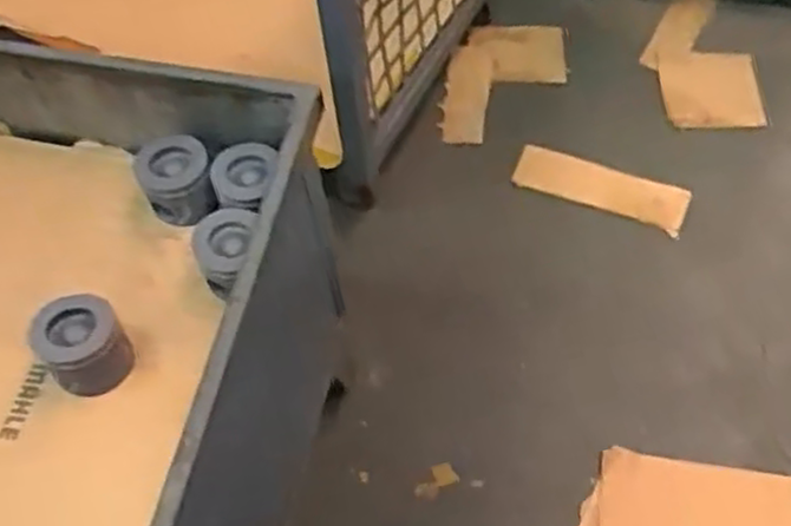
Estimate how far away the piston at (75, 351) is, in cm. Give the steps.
Opposite edges: (57, 298), (106, 393)
Real size: about 11.9 cm
Size in pixels = sqrt((106 - 57)^2 + (393 - 298)^2) = 107 px
Focal length: about 830 px
Depth = focal length * real size / size in pixels = 830 * 11.9 / 107 = 92.3 cm
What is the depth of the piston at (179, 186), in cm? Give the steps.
Opposite edges: (175, 135), (175, 226)
Real size: about 11.3 cm
Size in pixels = 226 - 135 = 91 px
Depth = focal length * real size / size in pixels = 830 * 11.3 / 91 = 103.1 cm
